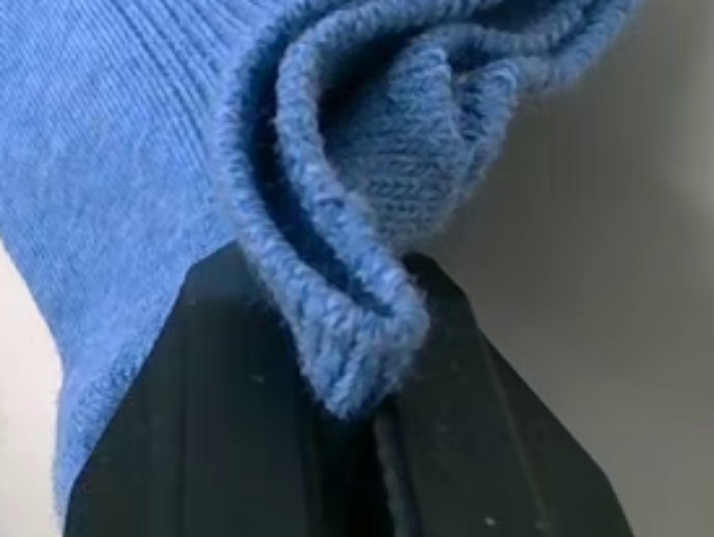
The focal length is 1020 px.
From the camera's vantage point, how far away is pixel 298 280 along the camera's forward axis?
0.227 ft

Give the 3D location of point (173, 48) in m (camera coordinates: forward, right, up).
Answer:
(0.132, -0.024, 0.029)

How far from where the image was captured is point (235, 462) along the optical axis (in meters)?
0.06

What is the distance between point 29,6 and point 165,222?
0.174 ft

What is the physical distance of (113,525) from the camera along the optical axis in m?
0.06

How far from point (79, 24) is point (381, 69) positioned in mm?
79

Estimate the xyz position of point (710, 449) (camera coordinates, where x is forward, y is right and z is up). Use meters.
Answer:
(0.109, 0.035, -0.018)

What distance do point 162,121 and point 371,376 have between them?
74mm

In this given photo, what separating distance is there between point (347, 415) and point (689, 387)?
0.05 meters

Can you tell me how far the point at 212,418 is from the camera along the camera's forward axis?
0.216 feet

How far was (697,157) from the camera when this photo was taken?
109 millimetres

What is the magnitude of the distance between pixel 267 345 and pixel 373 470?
0.036 ft

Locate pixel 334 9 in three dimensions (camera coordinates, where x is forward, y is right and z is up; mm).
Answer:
(84, -2, 21)

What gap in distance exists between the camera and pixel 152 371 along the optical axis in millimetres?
70

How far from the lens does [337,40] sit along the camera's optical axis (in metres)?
0.08

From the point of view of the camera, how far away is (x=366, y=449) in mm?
68

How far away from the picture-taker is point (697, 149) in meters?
0.11
